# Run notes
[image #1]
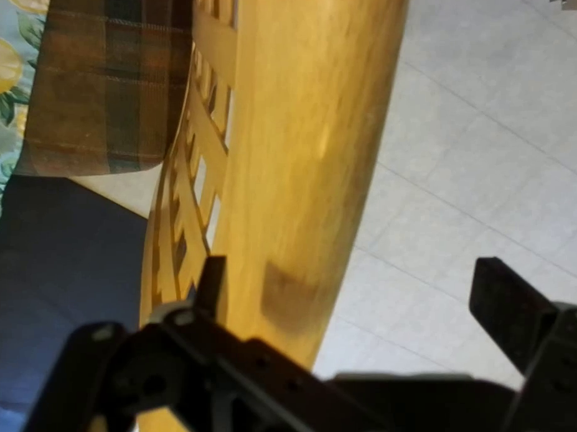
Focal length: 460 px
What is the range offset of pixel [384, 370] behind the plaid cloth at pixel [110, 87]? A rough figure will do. Depth difference is 86 cm.
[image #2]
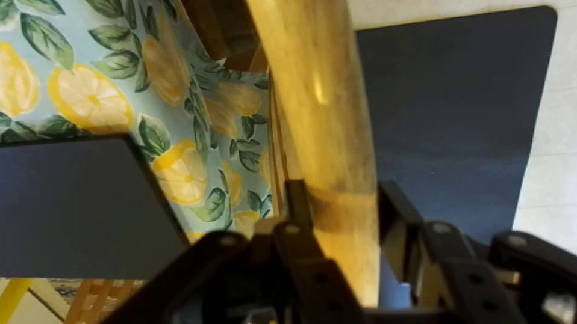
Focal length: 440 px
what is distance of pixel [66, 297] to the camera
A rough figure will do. Roughly 252 cm from the viewpoint.
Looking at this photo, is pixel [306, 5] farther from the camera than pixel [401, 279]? no
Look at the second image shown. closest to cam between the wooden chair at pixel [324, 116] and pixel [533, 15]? The wooden chair at pixel [324, 116], I think.
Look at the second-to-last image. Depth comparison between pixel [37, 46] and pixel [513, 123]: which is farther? It would be pixel [513, 123].
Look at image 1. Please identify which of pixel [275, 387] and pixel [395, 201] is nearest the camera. I'd say pixel [275, 387].
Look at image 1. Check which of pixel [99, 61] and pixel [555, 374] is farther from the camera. Pixel [99, 61] lies farther out.
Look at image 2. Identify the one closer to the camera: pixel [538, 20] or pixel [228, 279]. Pixel [228, 279] is in front.
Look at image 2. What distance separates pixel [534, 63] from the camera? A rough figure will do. Around 114 cm.
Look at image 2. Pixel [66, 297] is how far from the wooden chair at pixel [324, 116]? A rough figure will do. I get 284 cm.
